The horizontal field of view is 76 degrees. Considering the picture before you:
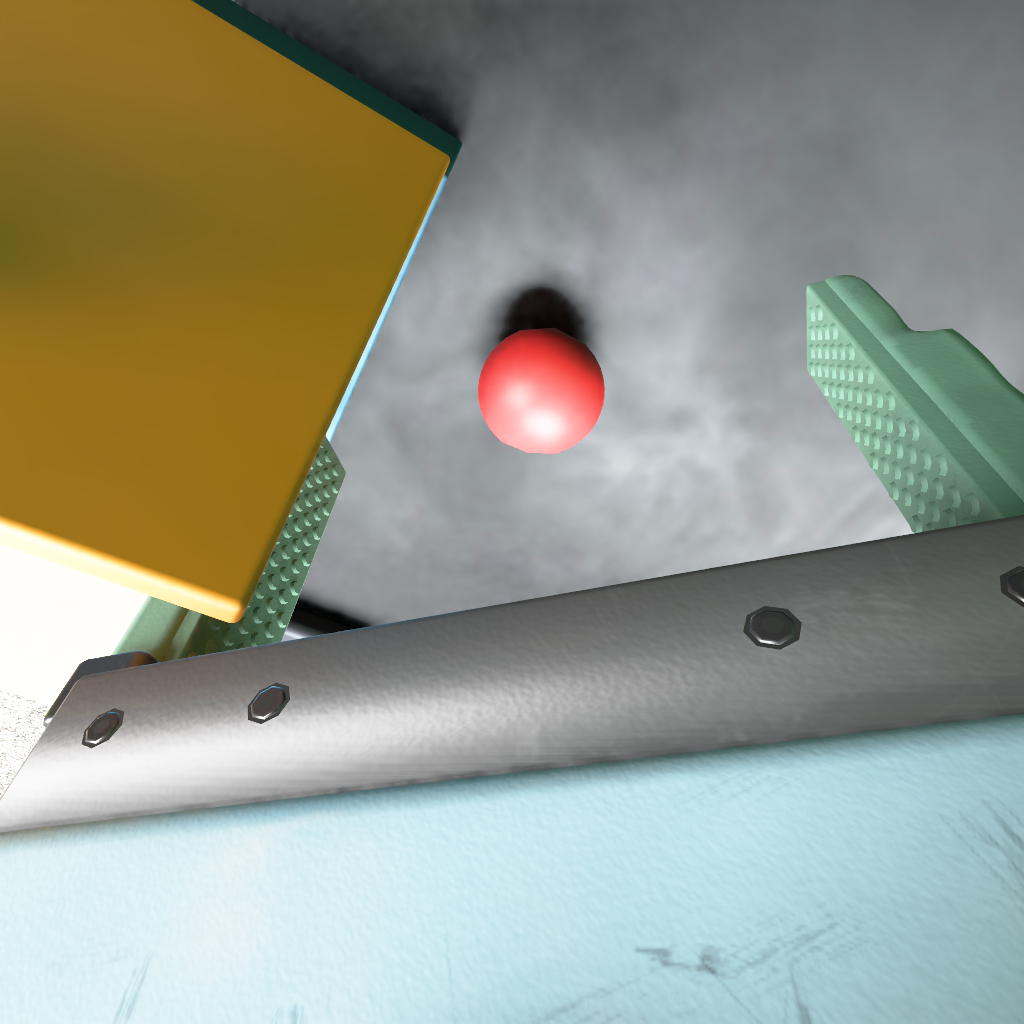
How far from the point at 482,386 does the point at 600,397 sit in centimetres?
3.2

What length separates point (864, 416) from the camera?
11.2cm

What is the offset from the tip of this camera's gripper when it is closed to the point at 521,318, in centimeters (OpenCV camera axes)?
(-0.6, -2.8, 4.1)

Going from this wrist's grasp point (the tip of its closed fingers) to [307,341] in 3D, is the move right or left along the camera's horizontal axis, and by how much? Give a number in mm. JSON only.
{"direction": "left", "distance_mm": 35}

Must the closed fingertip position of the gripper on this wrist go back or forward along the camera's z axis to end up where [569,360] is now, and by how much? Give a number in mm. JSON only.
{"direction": "forward", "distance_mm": 22}

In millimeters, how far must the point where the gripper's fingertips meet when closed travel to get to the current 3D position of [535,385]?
20

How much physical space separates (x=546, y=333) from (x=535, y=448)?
0.03m

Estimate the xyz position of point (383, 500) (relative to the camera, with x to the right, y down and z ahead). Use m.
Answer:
(-0.046, -0.004, 0.236)

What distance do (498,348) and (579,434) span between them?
0.106ft

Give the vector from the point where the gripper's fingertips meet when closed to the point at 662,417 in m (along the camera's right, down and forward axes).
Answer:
(0.040, -0.002, 0.060)

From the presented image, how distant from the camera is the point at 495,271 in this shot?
18.2 cm

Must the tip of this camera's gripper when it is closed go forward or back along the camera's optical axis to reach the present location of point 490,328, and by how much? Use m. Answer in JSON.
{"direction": "forward", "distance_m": 0.043}

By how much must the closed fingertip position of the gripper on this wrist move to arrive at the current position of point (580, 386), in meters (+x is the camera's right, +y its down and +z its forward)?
(0.009, -0.005, 0.022)

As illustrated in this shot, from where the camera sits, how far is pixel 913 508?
0.325 ft

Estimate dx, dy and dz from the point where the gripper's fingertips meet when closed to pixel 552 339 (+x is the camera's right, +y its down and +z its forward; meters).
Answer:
(0.002, -0.018, 0.024)

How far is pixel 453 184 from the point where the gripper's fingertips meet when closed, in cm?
6.3

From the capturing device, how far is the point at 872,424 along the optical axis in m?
0.11

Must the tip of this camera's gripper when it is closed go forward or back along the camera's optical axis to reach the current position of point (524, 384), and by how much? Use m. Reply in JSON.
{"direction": "forward", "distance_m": 0.020}

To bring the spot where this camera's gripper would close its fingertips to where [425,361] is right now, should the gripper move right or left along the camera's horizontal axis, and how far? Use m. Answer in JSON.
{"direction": "left", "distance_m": 0.035}

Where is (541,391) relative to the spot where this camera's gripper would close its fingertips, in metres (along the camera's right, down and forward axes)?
(-0.001, -0.003, 0.020)
